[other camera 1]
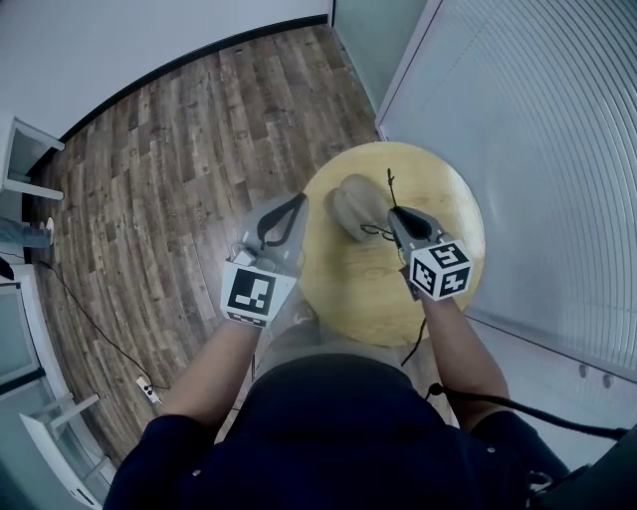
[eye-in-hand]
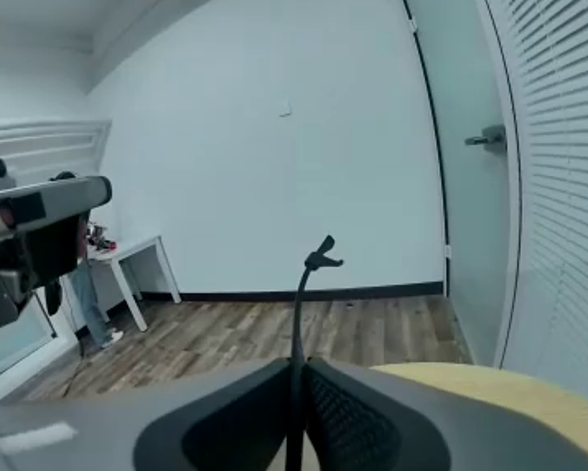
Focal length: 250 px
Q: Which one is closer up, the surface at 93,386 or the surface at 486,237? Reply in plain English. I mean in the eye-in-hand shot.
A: The surface at 486,237 is closer.
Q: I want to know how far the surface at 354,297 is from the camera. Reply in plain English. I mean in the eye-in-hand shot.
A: 1.80 m.
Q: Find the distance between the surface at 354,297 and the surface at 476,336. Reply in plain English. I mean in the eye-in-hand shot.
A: Approximately 0.94 m.
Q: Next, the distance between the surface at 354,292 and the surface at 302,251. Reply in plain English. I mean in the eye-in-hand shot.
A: It comes to 0.50 m.
